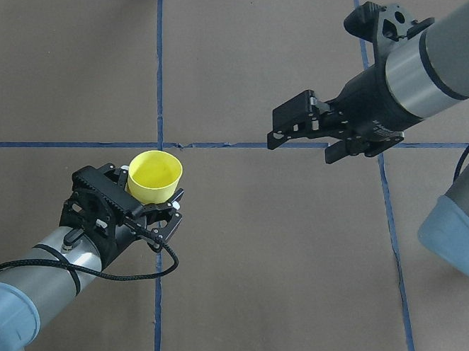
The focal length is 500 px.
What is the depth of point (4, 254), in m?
0.822
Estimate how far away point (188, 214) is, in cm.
85.2
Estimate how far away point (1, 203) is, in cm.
85.4
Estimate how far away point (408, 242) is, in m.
0.832
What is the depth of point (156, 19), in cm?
99.3
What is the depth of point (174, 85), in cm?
94.5
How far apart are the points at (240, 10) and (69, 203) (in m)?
0.654
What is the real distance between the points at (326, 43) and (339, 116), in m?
0.512
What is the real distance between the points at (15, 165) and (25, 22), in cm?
31.5
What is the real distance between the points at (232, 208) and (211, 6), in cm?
44.3
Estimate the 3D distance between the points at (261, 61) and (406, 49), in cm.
53.1
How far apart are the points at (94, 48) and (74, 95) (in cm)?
11.1
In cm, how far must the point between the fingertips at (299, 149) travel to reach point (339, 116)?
10.9
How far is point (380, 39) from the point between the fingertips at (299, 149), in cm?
17.7
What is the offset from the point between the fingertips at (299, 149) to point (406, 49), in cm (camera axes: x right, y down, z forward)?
5.1, -7.3, -18.2
